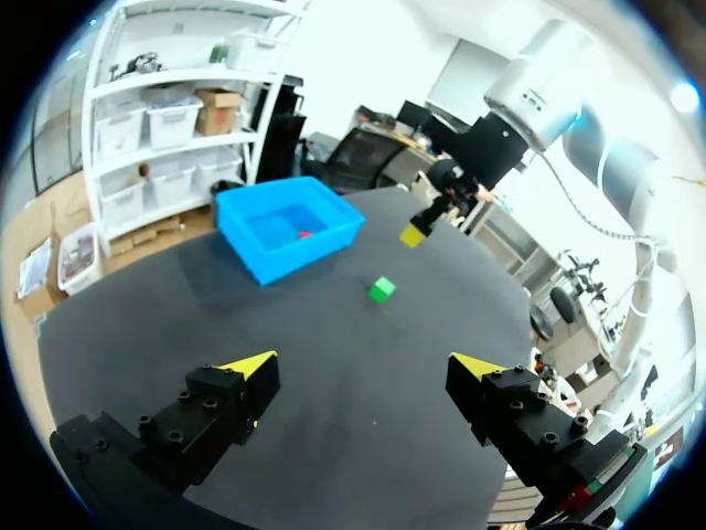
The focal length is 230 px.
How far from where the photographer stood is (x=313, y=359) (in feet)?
0.917

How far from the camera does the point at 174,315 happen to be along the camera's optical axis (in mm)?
224

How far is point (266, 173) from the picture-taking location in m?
1.631

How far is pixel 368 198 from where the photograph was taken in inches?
27.27

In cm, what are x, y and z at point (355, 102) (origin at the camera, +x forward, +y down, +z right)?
(209.9, -186.3, -8.1)

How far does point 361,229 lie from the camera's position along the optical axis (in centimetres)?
54.8

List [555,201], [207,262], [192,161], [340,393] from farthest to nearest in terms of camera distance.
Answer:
[555,201] > [192,161] > [207,262] > [340,393]

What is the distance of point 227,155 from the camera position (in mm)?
1263

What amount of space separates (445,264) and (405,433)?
1.485 feet

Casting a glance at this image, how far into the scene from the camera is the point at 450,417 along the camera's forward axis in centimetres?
28.8

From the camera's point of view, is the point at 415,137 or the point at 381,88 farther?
the point at 415,137

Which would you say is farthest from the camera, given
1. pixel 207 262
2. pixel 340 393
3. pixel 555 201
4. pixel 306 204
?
pixel 555 201

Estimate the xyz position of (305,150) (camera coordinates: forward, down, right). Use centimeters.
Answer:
(144.4, -83.5, -40.6)

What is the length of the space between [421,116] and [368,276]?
3.014 m

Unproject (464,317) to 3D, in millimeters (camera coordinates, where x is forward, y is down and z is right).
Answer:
(479, 106, 228)

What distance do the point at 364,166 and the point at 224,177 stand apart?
3.015ft

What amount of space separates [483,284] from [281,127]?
1639 millimetres

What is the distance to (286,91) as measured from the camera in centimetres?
128.4

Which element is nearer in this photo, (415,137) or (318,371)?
(318,371)

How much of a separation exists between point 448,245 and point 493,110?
542 millimetres

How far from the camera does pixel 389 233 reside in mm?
591

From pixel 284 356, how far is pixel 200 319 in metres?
0.121

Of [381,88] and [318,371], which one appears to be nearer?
[318,371]
